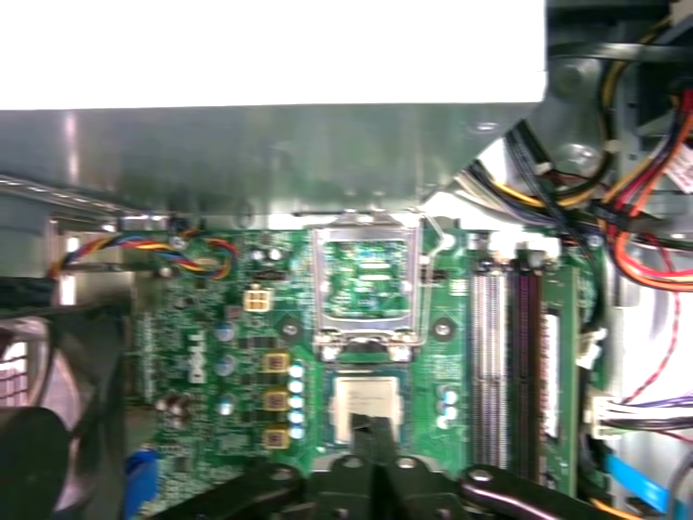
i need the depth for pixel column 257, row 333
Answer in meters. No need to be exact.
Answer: ~0.21 m
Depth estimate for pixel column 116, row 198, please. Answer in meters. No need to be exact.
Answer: ~0.17 m
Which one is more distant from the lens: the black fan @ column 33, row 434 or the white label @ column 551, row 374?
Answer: the white label
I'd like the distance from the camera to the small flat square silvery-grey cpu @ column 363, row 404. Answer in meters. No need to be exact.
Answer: ~0.21 m
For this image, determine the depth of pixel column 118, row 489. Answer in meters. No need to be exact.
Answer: ~0.16 m
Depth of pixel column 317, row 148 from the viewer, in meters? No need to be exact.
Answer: ~0.10 m
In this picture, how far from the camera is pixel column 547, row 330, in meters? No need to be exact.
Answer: ~0.19 m
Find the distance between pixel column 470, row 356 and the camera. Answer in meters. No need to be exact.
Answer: ~0.21 m
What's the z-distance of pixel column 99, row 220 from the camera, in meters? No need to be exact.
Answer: ~0.21 m
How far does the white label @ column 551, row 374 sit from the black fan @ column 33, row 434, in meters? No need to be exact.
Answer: ~0.19 m
